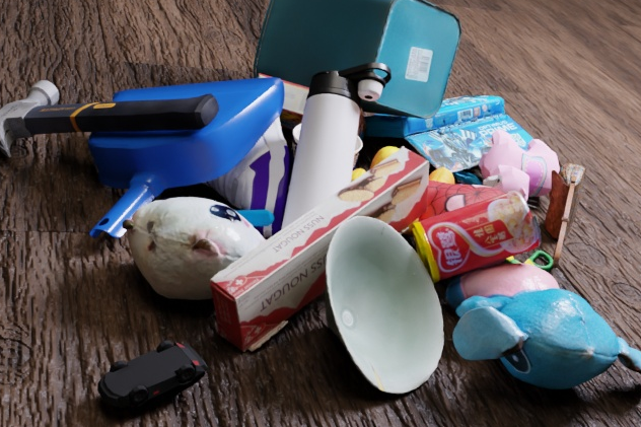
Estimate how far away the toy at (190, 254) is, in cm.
94.9
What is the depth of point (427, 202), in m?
1.05
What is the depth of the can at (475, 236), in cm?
98.8
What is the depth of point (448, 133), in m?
1.37
